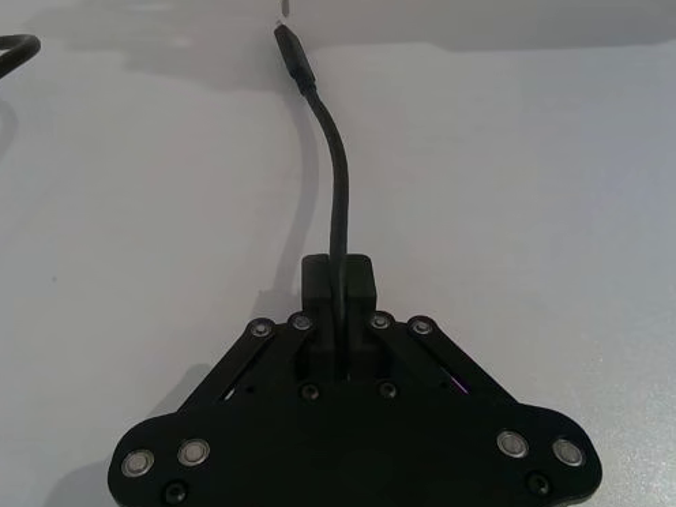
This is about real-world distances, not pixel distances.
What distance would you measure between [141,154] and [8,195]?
0.174 ft

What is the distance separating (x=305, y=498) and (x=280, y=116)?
0.164 metres

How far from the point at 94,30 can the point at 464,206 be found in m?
0.195

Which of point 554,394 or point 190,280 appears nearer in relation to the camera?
point 554,394

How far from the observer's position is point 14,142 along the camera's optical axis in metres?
0.218

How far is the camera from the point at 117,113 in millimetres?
224

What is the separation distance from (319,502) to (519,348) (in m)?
0.100

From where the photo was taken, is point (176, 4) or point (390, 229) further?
point (176, 4)

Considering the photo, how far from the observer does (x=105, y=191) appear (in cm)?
20.4

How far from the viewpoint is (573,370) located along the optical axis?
0.166m

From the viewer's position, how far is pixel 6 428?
0.160 metres

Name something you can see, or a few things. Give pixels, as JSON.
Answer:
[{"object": "data cable", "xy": [340, 176]}]

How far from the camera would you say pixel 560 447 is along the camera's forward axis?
3.96 inches

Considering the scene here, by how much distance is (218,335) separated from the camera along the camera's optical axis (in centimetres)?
17.4

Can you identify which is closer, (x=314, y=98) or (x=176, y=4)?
(x=314, y=98)

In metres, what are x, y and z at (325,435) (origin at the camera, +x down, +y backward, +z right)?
(0.034, -0.101, -0.002)

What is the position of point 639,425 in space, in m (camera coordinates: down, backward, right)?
(0.050, -0.158, 0.087)

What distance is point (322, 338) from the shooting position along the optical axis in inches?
5.77
